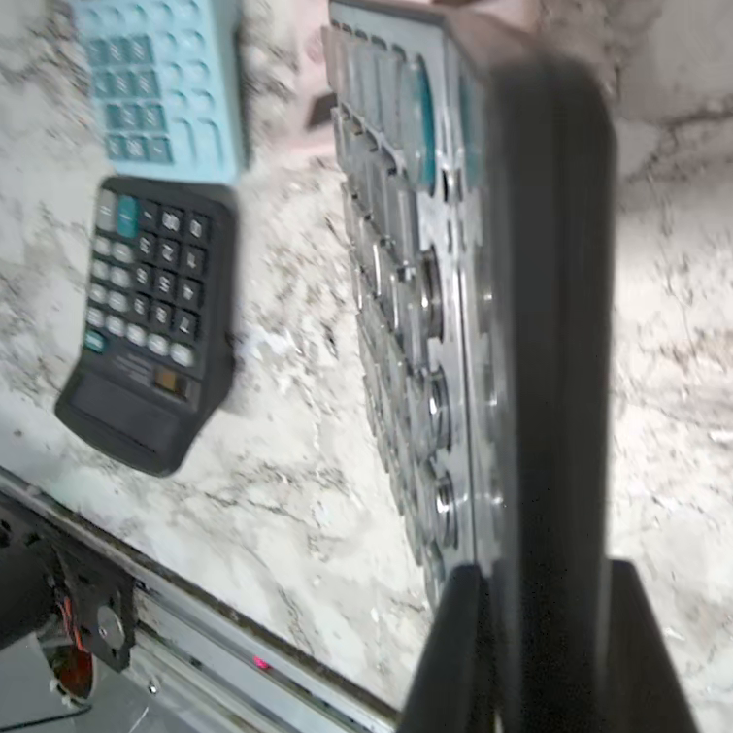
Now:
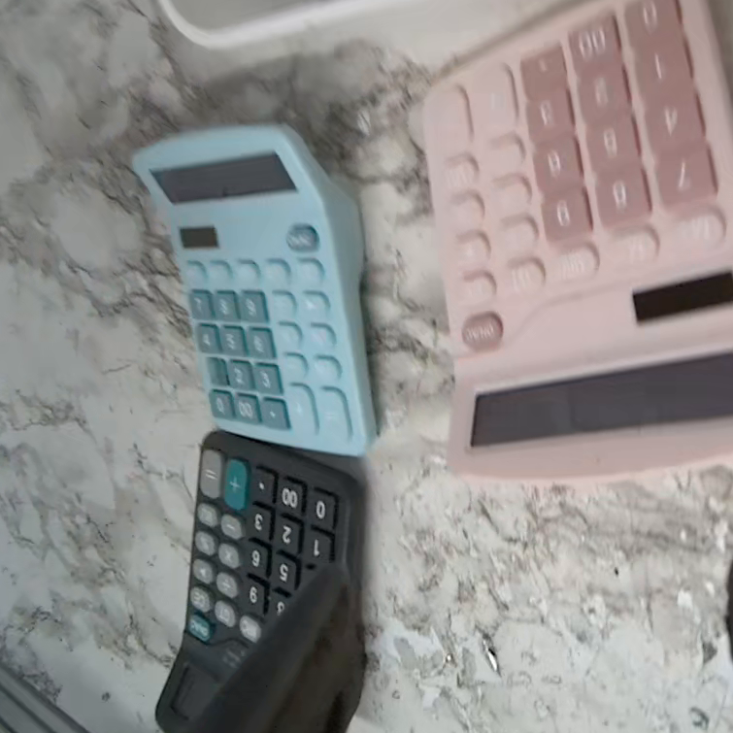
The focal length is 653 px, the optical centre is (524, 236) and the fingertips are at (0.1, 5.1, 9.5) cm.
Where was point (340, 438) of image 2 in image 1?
[213, 166]
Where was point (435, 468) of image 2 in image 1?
[292, 192]
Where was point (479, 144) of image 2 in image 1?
out of view
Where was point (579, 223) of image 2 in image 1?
out of view
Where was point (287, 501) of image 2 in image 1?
[170, 225]
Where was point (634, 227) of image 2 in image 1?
out of view
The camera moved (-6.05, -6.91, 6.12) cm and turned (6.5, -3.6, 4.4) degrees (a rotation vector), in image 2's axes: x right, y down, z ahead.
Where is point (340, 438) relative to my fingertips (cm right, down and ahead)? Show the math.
Match in image 1: (213, 166)
Lens distortion: small, but non-square pixels can throw off triangulation
Depth by eye ≈ 29.8 cm
Right of the camera ≈ -8.4 cm
Down from the camera ≈ 8.6 cm
Offset = (right, down, depth) − fingertips = (-8.4, 8.6, 29.8) − (0.1, 5.1, 9.5) = (-8.5, 3.5, 20.3) cm
Between the fingers? no
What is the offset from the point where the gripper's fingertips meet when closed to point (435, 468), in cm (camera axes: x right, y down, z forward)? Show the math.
Match in image 1: (292, 192)
Lens distortion: small, but non-square pixels can throw off triangulation
Depth by eye ≈ 29.1 cm
Right of the camera ≈ -4.0 cm
Down from the camera ≈ 9.6 cm
Offset = (right, down, depth) − fingertips = (-4.0, 9.6, 29.1) − (0.1, 5.1, 9.5) = (-4.1, 4.5, 19.6) cm
Between the fingers? no
